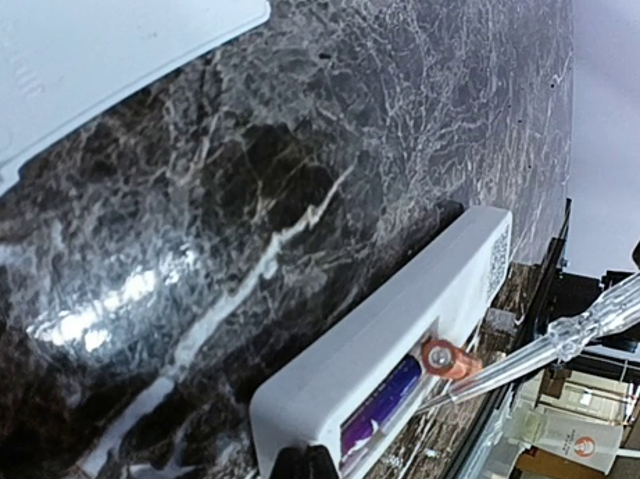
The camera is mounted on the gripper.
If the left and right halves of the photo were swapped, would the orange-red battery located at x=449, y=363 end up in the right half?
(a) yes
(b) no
b
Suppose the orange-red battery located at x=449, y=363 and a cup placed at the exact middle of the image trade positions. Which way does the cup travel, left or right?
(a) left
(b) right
b
